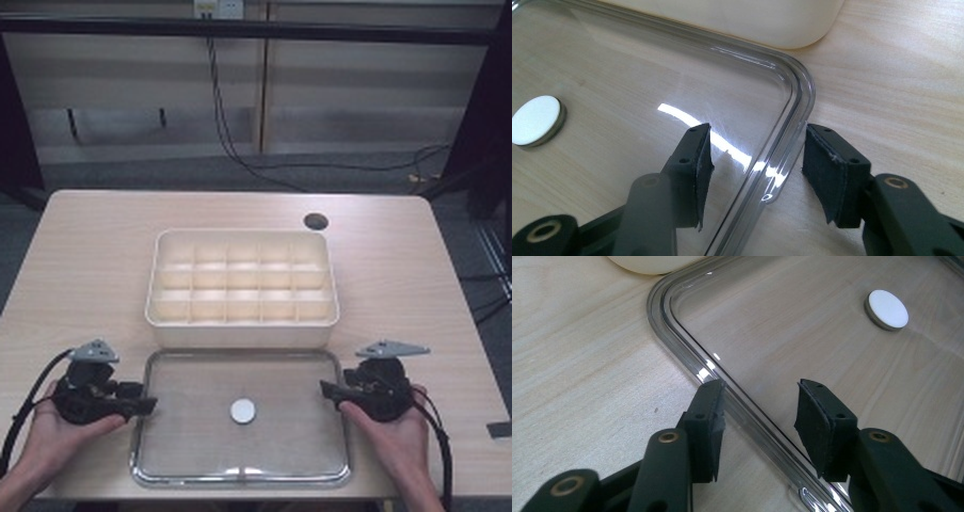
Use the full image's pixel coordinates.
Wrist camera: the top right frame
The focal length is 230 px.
* **the spot at [722, 26] depth (from camera):** 14.5 centimeters
* **lens-to-box seen at [752, 18] distance:** 12.8 centimeters
* **depth order the spot at [638, 86] vs the spot at [766, 115] - farther:** The spot at [638, 86]
* **range the spot at [639, 105] to the box seen at [752, 18]:** 8.4 centimeters
